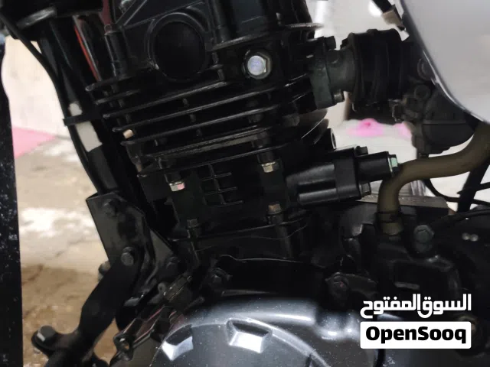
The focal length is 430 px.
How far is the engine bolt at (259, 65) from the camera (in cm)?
34.2
